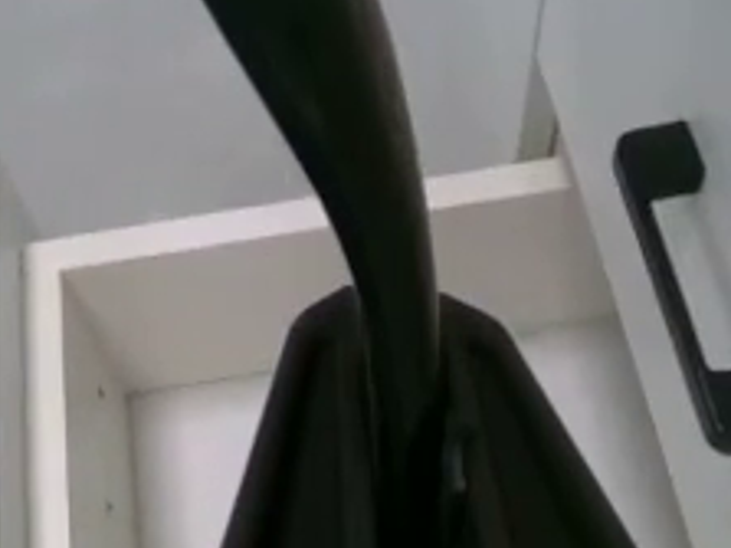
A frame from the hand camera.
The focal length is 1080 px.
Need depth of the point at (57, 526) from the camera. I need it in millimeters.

I'd say 462 millimeters.

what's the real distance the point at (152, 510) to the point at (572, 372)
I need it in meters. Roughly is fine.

About 0.24 meters apart.

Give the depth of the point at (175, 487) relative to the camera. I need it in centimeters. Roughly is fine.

I'd estimate 58 centimeters.

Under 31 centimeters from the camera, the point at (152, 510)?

No.

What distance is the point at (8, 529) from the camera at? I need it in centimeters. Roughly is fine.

Roughly 45 centimeters.

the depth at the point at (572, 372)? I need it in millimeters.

Somewhere near 573 millimeters.

